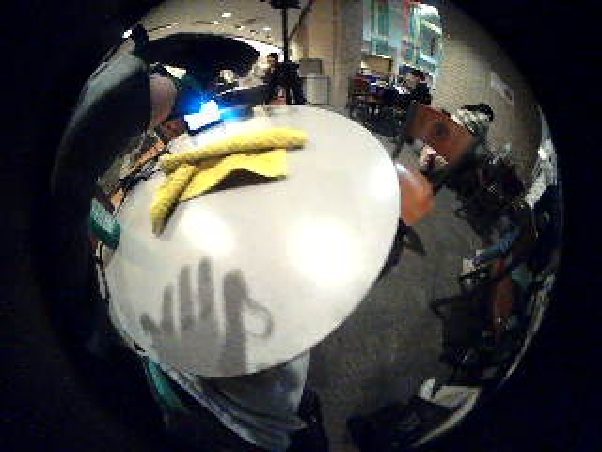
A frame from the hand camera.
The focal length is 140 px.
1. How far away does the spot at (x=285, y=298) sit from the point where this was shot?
11 cm
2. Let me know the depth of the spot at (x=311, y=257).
13 cm
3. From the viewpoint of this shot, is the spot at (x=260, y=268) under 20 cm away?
Yep
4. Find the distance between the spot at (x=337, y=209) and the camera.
16 cm
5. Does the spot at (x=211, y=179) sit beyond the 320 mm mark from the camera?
Nope
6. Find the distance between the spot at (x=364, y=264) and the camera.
12 cm
